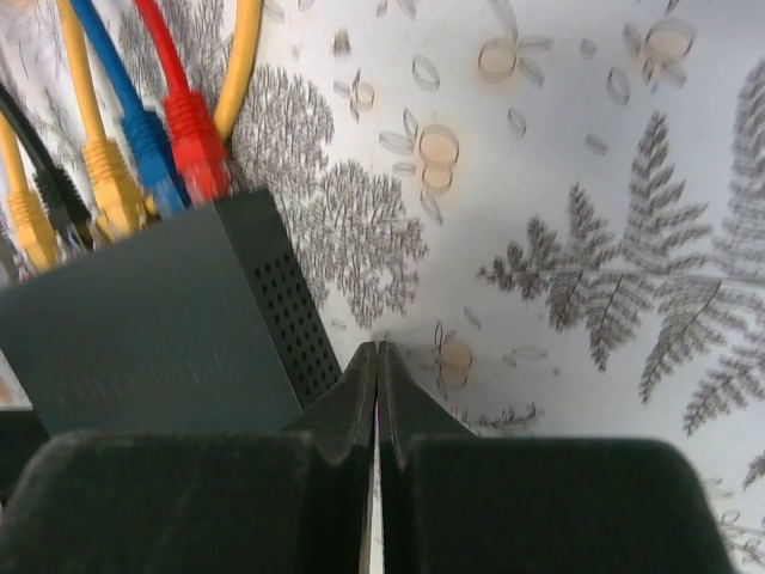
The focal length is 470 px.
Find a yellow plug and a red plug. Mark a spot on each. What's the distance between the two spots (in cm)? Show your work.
Yellow plug: pixel (36, 236), depth ~ 18.6 cm
Red plug: pixel (200, 154), depth ~ 13.7 cm
Gap across the image ~ 8.7 cm
Depth gap = 18.6 - 13.7 = 4.9 cm
Distance = sqrt(gap across the image**2 + depth gap**2) = sqrt(8.7**2 + 4.9**2) = 10.0 cm
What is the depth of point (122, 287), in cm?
16.3
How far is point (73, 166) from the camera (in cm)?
19.4
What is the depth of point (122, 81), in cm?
14.2
